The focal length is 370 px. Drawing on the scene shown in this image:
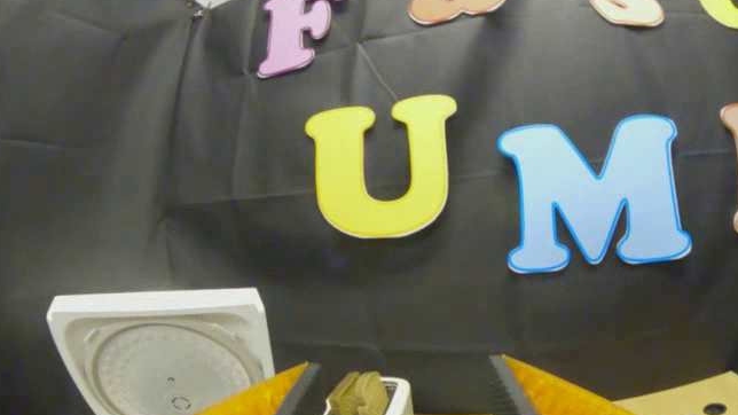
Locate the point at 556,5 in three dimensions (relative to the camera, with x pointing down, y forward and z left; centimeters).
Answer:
(-53.7, 64.2, -42.0)

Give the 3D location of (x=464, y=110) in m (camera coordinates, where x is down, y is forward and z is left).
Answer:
(-0.232, 0.723, -0.198)

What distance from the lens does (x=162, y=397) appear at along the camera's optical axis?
32.6 cm

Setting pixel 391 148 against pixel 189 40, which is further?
pixel 189 40

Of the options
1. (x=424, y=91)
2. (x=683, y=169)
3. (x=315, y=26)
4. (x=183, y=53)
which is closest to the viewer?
(x=683, y=169)

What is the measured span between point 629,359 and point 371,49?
1002 mm

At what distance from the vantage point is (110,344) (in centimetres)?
29.6

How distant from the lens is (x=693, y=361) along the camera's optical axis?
0.490 meters

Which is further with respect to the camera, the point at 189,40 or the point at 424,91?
the point at 189,40

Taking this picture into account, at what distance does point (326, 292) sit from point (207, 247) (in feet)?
1.236

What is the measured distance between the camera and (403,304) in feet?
2.414

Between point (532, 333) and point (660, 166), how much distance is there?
45.9cm

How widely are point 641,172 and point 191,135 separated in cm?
115.1

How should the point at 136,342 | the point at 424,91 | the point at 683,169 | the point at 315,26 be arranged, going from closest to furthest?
the point at 136,342, the point at 683,169, the point at 424,91, the point at 315,26

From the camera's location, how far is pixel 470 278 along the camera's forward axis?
69.1 centimetres

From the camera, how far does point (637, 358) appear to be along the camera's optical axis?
544 millimetres

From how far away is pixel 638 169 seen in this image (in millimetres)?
559

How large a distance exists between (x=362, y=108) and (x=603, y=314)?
0.725 m

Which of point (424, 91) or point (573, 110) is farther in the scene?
point (424, 91)

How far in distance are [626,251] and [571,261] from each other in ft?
0.376

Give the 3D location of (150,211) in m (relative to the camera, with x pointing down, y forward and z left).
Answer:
(0.012, 0.922, 0.631)

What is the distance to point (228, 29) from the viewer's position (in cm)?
102.8

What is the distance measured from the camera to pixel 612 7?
583 mm
